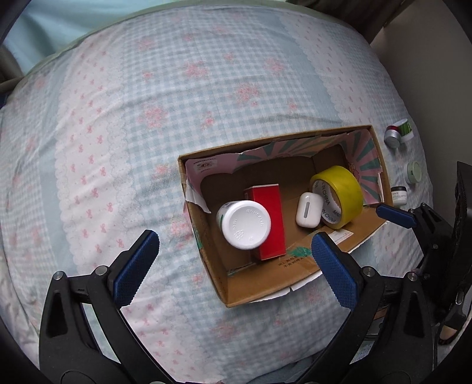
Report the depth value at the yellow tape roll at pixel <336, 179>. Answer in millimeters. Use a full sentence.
The estimated depth of the yellow tape roll at pixel <336, 179> from the camera is 231 millimeters.
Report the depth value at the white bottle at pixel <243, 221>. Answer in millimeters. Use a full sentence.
The estimated depth of the white bottle at pixel <243, 221> from the camera is 171 millimeters.
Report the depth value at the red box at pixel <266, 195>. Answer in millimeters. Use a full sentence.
The estimated depth of the red box at pixel <266, 195> from the camera is 248 millimeters.
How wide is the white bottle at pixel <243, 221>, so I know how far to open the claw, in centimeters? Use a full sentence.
The white bottle at pixel <243, 221> measures 5.0 centimeters across.
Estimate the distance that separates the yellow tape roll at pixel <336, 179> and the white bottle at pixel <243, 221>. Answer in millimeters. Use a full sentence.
From the yellow tape roll at pixel <336, 179> to the white bottle at pixel <243, 221> it is 154 millimeters.
